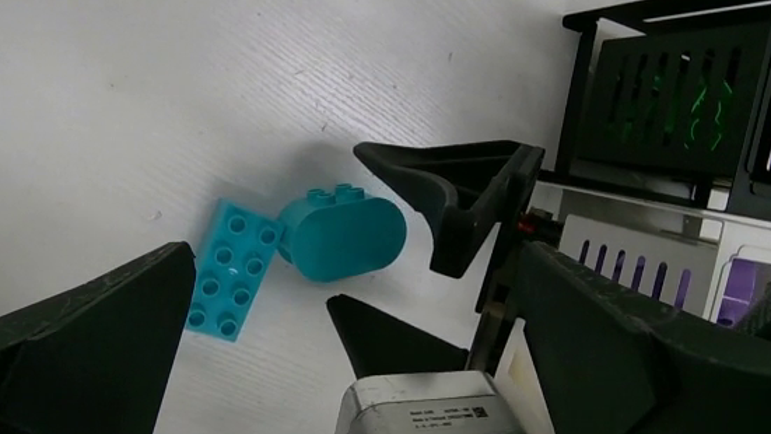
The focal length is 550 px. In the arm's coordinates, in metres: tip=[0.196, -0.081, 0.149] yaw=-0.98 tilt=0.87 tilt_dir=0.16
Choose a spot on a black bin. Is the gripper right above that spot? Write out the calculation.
Black bin: at (700, 98)
Where the gripper would land: (237, 195)
Error right in the picture: about 0.206 m
Error up in the picture: about 0.047 m
Picture right, in the arm's axes = (cos(yaw), sin(yaw)) = (cos(-0.98), sin(-0.98)) = (0.557, -0.830)
Picture up, in the arm's axes = (-sin(yaw), cos(yaw)) = (0.830, 0.557)
Move = error right * picture right + error up * picture up = 0.206 * (0.557, -0.830) + 0.047 * (0.830, 0.557) = (0.154, -0.145) m
Goal = tip + move = (0.196, -0.081) + (0.154, -0.145) = (0.350, -0.226) m
Length of the move = sqrt(0.154^2 + (-0.145)^2) = 0.212 m
Lined up (within 0.02 m)? 0.212 >= 0.02, so no
